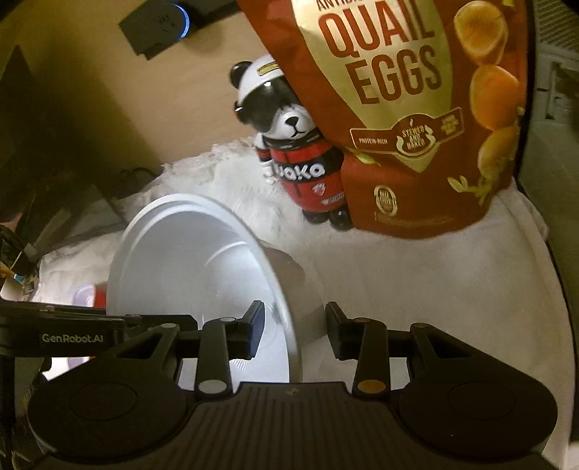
What's the distance from my viewpoint to the bowl near x=203, y=275 (inches)? -> 6
For this image, determine the depth of the surface at x=112, y=313. Measure in inches. -> 5
Range to the surface at x=478, y=307 (inches)? -> 9
